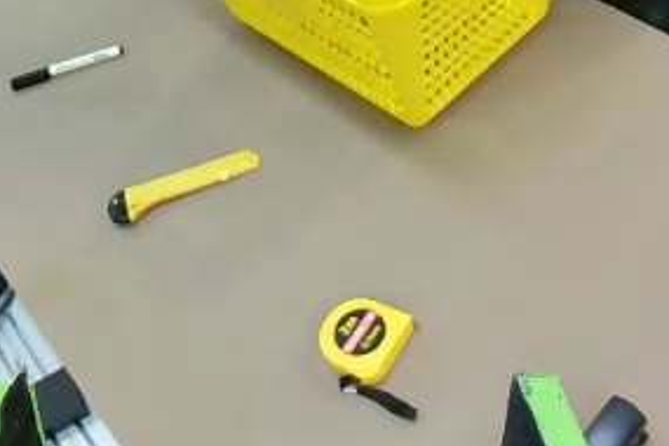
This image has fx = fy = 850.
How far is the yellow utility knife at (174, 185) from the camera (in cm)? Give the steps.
Real size ≈ 14.1 cm
Endpoints: (109, 214), (251, 153)
Size in pixels = √((251 − 109)² + (214 − 153)²) = 155 px
Depth = focal length × real size ÷ size in pixels = 850 × 14.1 ÷ 155 = 77.3 cm
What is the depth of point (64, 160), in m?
0.846
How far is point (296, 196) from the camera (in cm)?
73.4
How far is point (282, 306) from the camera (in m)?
0.665
